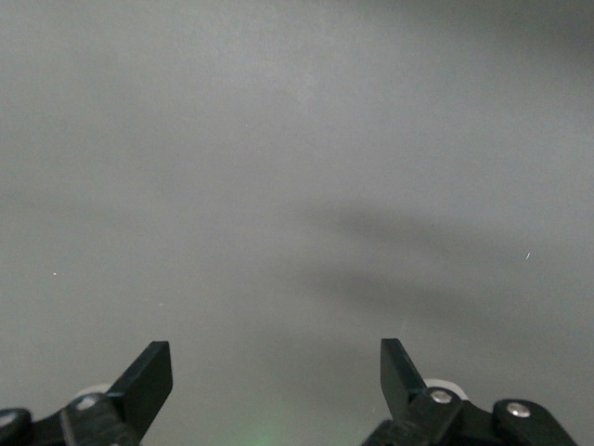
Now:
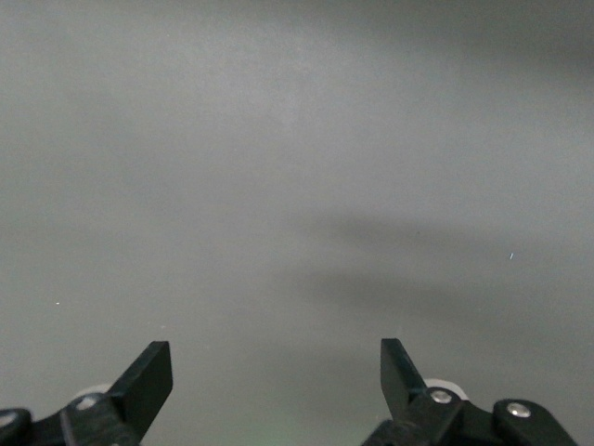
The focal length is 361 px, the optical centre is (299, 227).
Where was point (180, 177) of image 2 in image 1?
[187, 150]
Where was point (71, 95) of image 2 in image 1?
[77, 55]
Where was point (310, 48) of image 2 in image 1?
[333, 21]
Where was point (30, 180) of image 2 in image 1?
[30, 144]
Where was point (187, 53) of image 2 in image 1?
[202, 18]
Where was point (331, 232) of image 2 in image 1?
[341, 219]
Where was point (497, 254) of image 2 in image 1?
[512, 253]
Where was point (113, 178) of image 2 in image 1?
[117, 147]
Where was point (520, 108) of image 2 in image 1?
[553, 100]
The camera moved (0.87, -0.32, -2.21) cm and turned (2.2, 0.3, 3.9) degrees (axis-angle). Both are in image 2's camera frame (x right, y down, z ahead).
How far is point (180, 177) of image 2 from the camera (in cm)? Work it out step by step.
Same point in image 1: (187, 150)
Lens distortion: small
With the camera's turn undone = (187, 150) rotated by (-2.2, -0.3, -3.9) degrees = (181, 172)
Disparity in y = 172 - 177 = -5 px, too small to triangulate
Estimated depth: about 53.1 cm
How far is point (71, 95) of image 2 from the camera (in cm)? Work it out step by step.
Same point in image 1: (77, 55)
Lens distortion: small
With the camera's turn undone = (77, 55) rotated by (-2.2, -0.3, -3.9) degrees = (67, 86)
Disparity in y = 86 - 95 = -9 px, too small to triangulate
Estimated depth: about 51.8 cm
